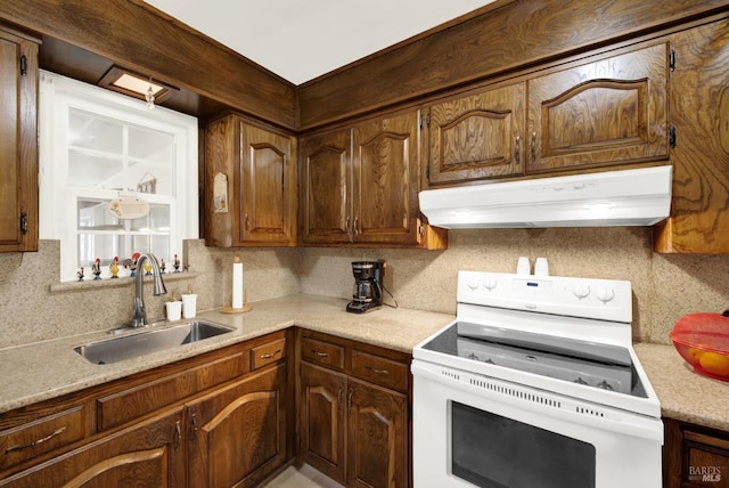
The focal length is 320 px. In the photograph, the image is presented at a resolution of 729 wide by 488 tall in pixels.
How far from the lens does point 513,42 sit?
1.43 meters

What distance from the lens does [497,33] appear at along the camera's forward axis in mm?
1475

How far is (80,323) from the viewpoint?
1.54 m

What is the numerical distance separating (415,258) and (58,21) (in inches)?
77.9

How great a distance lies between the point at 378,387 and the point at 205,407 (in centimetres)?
78

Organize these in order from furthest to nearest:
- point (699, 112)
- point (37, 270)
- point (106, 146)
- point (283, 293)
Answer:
point (283, 293) → point (106, 146) → point (37, 270) → point (699, 112)

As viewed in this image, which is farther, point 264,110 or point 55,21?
point 264,110

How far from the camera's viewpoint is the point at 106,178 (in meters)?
1.68

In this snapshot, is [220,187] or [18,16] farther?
[220,187]

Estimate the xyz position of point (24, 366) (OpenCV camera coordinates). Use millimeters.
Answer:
(-1249, 450, 1163)

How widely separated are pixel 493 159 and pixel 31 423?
1.96 meters

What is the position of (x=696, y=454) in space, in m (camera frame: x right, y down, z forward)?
(0.93, 0.59, 0.88)

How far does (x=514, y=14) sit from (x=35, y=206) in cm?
216

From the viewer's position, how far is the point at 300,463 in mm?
1895

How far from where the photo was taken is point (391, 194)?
5.95 feet

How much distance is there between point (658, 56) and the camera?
116cm

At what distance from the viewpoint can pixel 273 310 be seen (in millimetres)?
2055

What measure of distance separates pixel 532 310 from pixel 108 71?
7.52ft

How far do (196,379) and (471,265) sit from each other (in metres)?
1.50

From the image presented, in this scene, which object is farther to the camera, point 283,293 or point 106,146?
point 283,293

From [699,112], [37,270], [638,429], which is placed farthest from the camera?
[37,270]

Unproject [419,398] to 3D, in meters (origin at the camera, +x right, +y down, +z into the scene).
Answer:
(0.23, 0.64, 1.32)

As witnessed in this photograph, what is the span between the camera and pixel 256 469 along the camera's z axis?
64.6 inches
